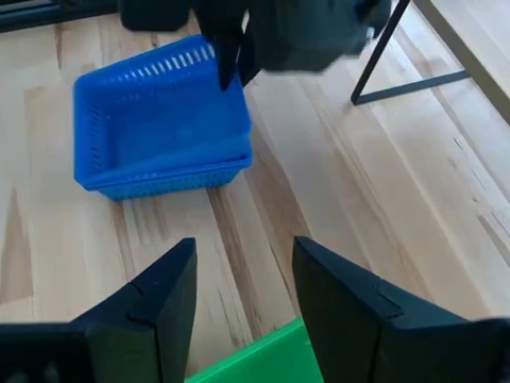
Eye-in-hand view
how much further forward from fingertips to the green basket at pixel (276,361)
A) 0.128 m
B) 0.253 m
C) 0.499 m
D) 0.065 m
Answer: A) 0.128 m
How much should the claw move across and up or down to aim at the green basket?
A) 0.042 m to the left, 0.181 m down
B) 0.042 m to the right, 0.181 m down
C) 0.042 m to the right, 0.181 m up
D) 0.042 m to the left, 0.181 m up
Answer: B) 0.042 m to the right, 0.181 m down
